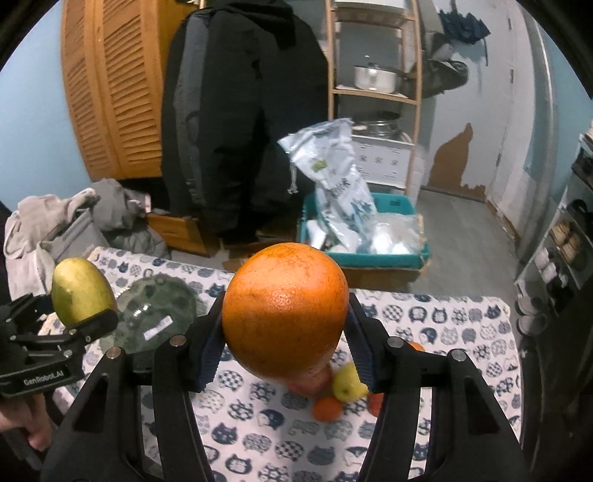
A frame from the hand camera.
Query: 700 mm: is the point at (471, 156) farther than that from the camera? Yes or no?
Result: Yes.
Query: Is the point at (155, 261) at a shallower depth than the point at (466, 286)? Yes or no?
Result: Yes.
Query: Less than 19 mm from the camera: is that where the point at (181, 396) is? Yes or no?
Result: No.
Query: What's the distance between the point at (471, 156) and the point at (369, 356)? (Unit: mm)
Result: 1814 mm.
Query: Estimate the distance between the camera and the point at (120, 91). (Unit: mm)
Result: 551 mm.
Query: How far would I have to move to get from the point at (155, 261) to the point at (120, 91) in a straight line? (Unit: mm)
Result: 683 mm.
